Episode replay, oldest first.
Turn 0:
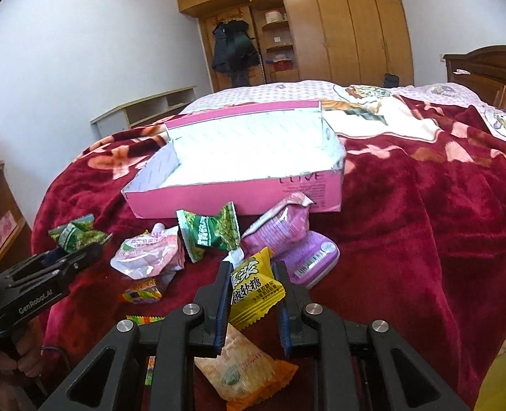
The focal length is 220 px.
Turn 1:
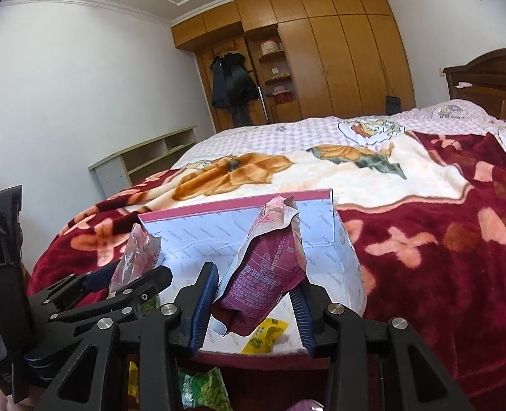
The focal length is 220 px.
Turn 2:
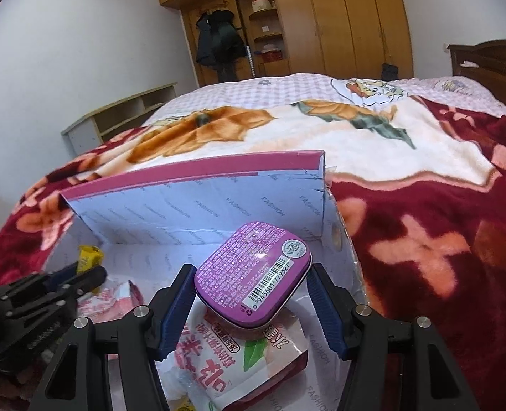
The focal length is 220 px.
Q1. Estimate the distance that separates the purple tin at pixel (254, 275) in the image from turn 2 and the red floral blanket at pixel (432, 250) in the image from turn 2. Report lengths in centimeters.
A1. That's roughly 14.5 cm.

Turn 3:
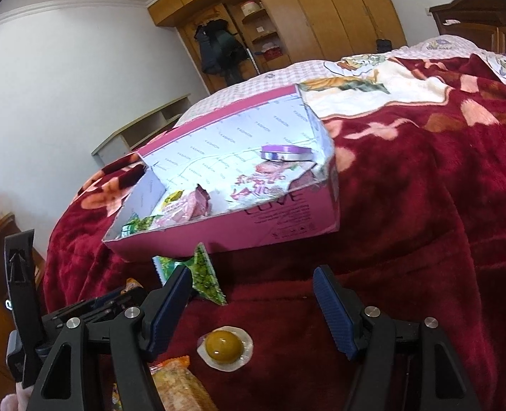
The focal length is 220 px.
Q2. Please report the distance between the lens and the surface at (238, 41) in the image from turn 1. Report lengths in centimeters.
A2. Its depth is about 264.4 cm.

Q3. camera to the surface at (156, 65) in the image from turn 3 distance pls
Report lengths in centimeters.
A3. Somewhere near 214.0 cm.

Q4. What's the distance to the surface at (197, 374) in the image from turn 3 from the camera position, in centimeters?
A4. It's about 12.3 cm away.

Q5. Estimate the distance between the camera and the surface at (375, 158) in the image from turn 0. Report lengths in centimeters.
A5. Close to 26.6 cm.

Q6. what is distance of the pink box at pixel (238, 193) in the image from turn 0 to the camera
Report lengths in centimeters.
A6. 22.6 cm, roughly.

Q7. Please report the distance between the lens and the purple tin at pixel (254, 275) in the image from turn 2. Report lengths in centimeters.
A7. It's 10.3 cm away.

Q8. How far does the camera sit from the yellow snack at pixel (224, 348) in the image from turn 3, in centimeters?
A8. Approximately 12.6 cm.

